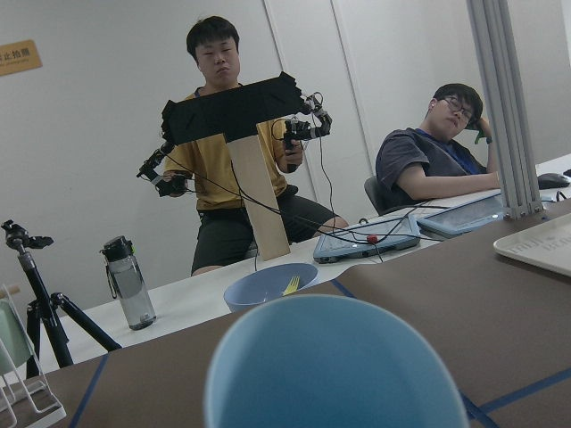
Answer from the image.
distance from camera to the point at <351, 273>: 0.742 m.
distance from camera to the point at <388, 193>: 1.657 m.
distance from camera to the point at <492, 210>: 1.105 m.
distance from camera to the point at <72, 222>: 2.345 m.
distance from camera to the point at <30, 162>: 2.253 m.
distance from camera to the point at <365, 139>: 2.733 m.
